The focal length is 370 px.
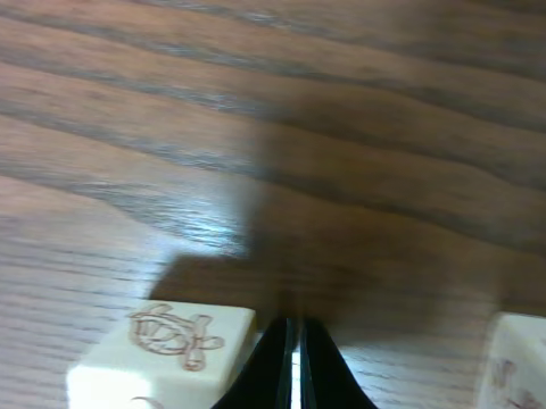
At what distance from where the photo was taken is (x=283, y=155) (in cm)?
8.7

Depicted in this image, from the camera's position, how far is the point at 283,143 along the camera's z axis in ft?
0.28

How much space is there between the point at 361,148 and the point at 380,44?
2.3 cm

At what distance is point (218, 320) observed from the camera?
8.9 cm

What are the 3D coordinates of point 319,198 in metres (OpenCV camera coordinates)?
(0.011, -0.001, 0.088)

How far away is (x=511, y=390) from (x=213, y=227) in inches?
3.09

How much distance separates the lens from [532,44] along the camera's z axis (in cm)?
7.4

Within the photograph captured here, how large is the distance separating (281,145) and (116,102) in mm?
41

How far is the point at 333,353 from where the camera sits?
71mm

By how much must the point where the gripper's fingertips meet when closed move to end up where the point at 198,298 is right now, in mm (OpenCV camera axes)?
(-24, -9, 3)

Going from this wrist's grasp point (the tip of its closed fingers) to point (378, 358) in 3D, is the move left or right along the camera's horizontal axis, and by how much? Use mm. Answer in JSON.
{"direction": "right", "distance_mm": 23}

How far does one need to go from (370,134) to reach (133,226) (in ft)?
0.21

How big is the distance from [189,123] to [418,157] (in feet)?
0.18

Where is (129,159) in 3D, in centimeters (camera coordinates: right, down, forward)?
(-3.5, -1.1, 9.3)

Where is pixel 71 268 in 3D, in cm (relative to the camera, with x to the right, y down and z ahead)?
(-5.4, 1.7, 10.2)

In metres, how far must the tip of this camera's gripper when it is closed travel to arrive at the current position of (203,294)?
0.03

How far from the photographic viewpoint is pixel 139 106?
0.09 m

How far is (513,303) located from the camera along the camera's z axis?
0.284 feet

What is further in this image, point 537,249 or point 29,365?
point 29,365

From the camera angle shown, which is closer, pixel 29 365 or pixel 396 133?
pixel 396 133

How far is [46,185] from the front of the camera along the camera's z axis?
0.10 m

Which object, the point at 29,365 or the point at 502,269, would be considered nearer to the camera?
the point at 502,269

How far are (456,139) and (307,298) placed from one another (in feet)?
0.17

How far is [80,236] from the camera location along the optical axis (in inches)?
3.91
